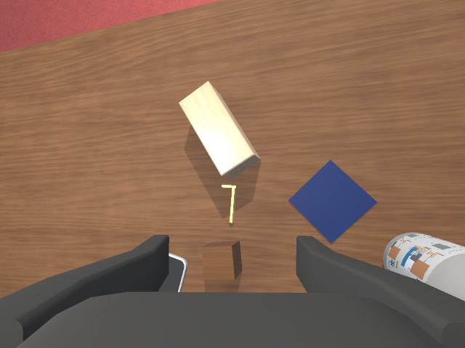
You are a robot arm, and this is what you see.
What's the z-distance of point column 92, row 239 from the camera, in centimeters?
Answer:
Roughly 44 centimeters from the viewpoint.
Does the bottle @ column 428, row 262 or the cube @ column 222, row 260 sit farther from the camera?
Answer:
My answer is the cube.
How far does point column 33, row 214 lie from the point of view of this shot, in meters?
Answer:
Looks like 0.48 meters.
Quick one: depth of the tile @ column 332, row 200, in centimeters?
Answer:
I'd say 34 centimeters.
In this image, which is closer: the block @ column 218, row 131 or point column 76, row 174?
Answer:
I'd say the block @ column 218, row 131.
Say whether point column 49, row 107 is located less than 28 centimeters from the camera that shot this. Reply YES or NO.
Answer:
NO
